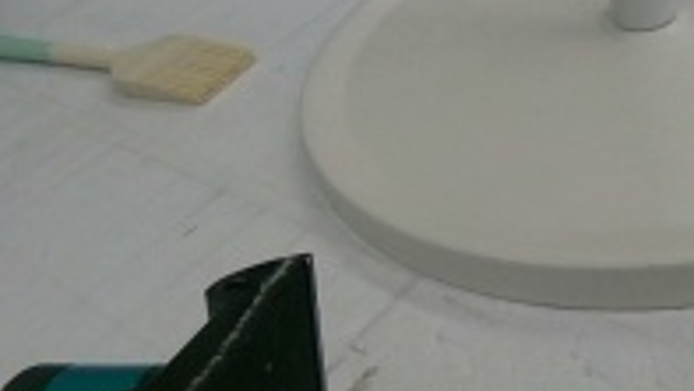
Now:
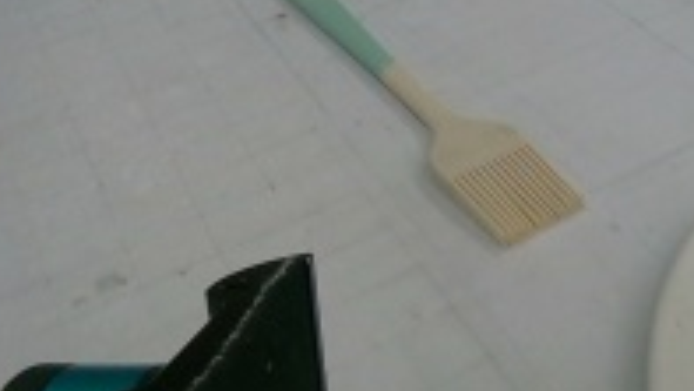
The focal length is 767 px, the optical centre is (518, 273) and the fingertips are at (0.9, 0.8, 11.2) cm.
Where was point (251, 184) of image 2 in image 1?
out of view
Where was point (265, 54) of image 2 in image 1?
out of view
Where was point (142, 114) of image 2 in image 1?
out of view
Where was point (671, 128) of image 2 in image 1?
out of view
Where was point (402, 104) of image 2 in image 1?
[76, 67]
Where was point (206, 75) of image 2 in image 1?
out of view
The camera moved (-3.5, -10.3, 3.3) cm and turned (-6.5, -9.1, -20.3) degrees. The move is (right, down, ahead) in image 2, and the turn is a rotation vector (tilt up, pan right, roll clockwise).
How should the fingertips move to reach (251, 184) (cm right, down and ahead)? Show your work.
Match in image 1: out of view, so can't triangulate
Depth ≈ 24.9 cm
Right of the camera = (x - centre x) × depth / focal length = (251 - 518) × 24.9 / 767 = -8.7 cm
Down from the camera = (y - centre y) × depth / focal length = (184 - 273) × 24.9 / 767 = -2.9 cm
From the fingertips = (right, down, depth) - fingertips = (-8.7, -2.9, 24.9) - (0.9, 0.8, 11.2) = (-9.6, -3.7, 13.7) cm
Between the fingers? no
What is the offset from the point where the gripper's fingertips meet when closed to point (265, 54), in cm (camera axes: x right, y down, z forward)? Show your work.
Match in image 1: out of view, so can't triangulate
Depth ≈ 30.0 cm
Right of the camera = (x - centre x) × depth / focal length = (265 - 518) × 30.0 / 767 = -9.9 cm
Down from the camera = (y - centre y) × depth / focal length = (54 - 273) × 30.0 / 767 = -8.6 cm
From the fingertips = (right, down, depth) - fingertips = (-9.9, -8.6, 30.0) - (0.9, 0.8, 11.2) = (-10.8, -9.4, 18.8) cm
Between the fingers? no
